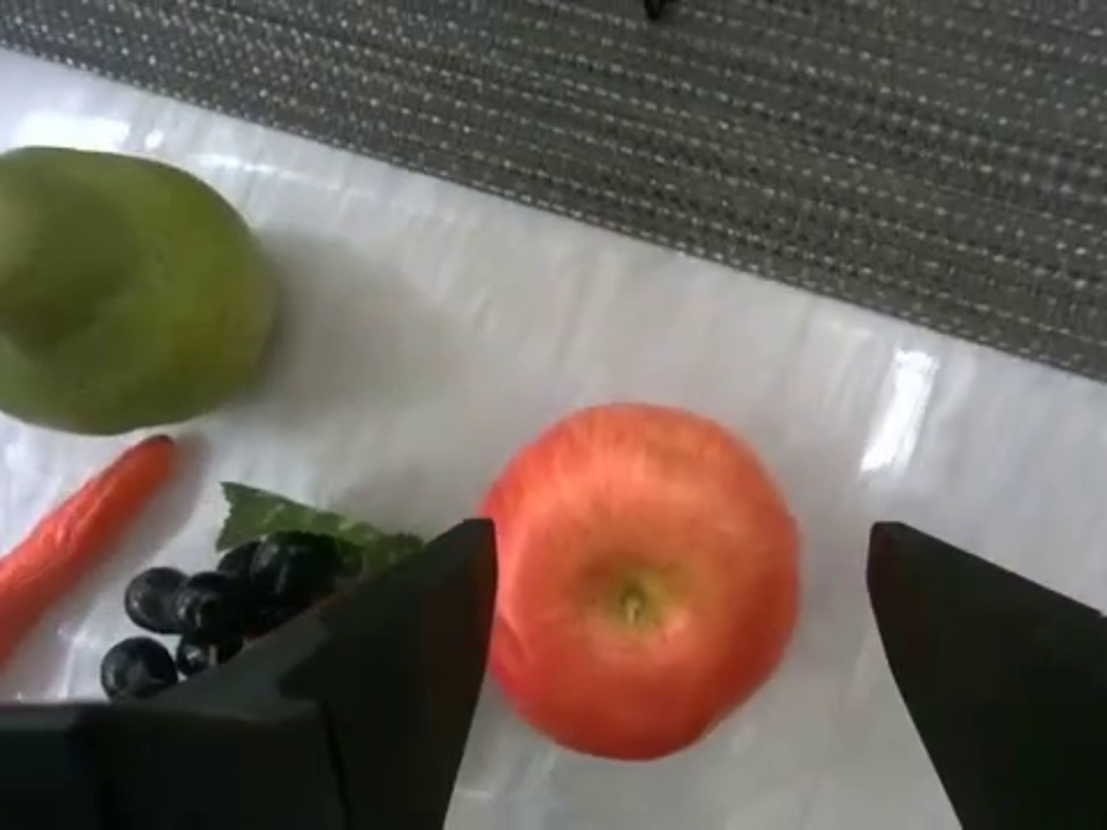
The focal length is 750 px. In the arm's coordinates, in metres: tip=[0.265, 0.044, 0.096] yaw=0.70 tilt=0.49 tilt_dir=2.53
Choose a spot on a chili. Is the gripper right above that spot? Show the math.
Chili: at (12, 586)
Where the gripper would land: (695, 544)
Gap right in the picture ≈ -0.199 m
Gap up in the picture ≈ -0.014 m
Picture right, in the arm's axes = (cos(yaw), sin(yaw)) = (cos(0.70), sin(0.70)) = (0.765, 0.644)
Picture up, in the arm's axes = (-sin(yaw), cos(yaw)) = (-0.644, 0.765)
Move = gap right · picture right + gap up · picture up = -0.199 · (0.765, 0.644) + (-0.014) · (-0.644, 0.765) = (-0.143, -0.139) m
Target = tip + move = (0.265, 0.044) + (-0.143, -0.139) = (0.122, -0.095) m
Distance to move = √((-0.143)² + (-0.139)²) = 0.199 m
Lined up (within 0.02 m)? 0.199 ≥ 0.02, so no
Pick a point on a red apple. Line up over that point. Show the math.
Red apple: at (642, 575)
Where the gripper would land: (695, 544)
Gap right in the picture ≈ -0.010 m
Gap up in the picture ≈ -0.006 m
Picture right, in the arm's axes = (cos(yaw), sin(yaw)) = (cos(0.70), sin(0.70)) = (0.765, 0.644)
Picture up, in the arm's axes = (-sin(yaw), cos(yaw)) = (-0.644, 0.765)
Move = gap right · picture right + gap up · picture up = -0.010 · (0.765, 0.644) + (-0.006) · (-0.644, 0.765) = (-0.004, -0.011) m
Target = tip + move = (0.265, 0.044) + (-0.004, -0.011) = (0.261, 0.033) m
Distance to move = √((-0.004)² + (-0.011)²) = 0.012 m
Lined up already (within 0.02 m)? 0.012 < 0.02, so yes
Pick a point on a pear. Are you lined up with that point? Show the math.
Pear: at (79, 291)
Where the gripper would land: (695, 544)
Gap right in the picture ≈ -0.134 m
Gap up in the picture ≈ 0.055 m
Picture right, in the arm's axes = (cos(yaw), sin(yaw)) = (cos(0.70), sin(0.70)) = (0.765, 0.644)
Picture up, in the arm's axes = (-sin(yaw), cos(yaw)) = (-0.644, 0.765)
Move = gap right · picture right + gap up · picture up = -0.134 · (0.765, 0.644) + 0.055 · (-0.644, 0.765) = (-0.138, -0.044) m
Target = tip + move = (0.265, 0.044) + (-0.138, -0.044) = (0.127, 0.000) m
Distance to move = √((-0.138)² + (-0.044)²) = 0.145 m
Lined up (within 0.02 m)? 0.145 ≥ 0.02, so no
